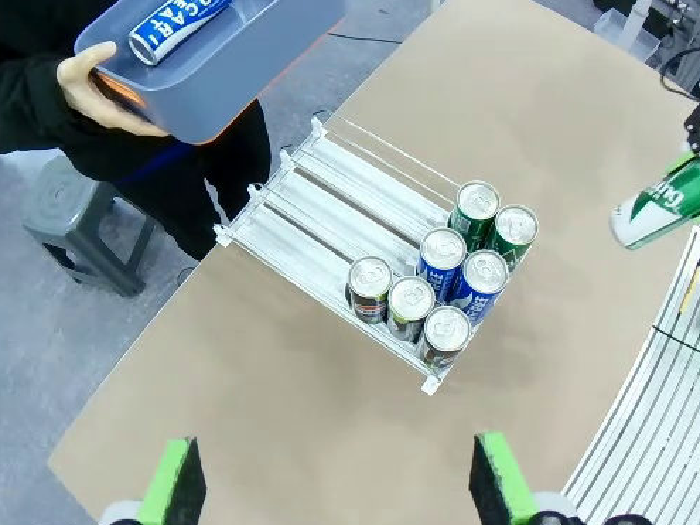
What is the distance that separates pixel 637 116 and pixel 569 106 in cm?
13.5

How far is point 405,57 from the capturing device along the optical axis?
0.846 meters

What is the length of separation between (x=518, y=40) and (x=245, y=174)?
677mm

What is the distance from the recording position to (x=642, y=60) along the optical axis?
1.874 metres

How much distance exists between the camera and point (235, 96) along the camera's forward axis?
50.2cm

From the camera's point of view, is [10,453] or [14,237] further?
[14,237]

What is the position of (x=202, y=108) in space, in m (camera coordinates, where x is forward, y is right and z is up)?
(0.473, -0.144, 0.153)

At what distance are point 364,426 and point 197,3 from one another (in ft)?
1.832

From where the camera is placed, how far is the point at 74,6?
20.44 inches

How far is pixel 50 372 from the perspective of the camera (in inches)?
61.91

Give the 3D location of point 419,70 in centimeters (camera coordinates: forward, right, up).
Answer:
(83.3, 12.0, 33.3)

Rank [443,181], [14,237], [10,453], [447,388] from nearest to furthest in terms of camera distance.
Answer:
1. [447,388]
2. [443,181]
3. [10,453]
4. [14,237]

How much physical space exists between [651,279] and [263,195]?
1.976 feet

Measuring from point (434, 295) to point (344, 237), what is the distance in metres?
0.171

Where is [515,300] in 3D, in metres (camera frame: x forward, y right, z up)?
(0.679, 0.229, -0.051)

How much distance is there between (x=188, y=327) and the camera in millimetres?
691

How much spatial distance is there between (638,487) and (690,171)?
1.810ft

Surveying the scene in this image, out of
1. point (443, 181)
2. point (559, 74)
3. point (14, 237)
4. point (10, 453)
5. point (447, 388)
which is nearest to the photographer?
point (447, 388)

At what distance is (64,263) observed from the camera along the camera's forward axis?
5.127ft

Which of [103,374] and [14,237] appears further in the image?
[14,237]

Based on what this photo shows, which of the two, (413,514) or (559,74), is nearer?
(413,514)

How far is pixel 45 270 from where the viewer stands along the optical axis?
1731 mm

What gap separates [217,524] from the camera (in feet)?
1.930
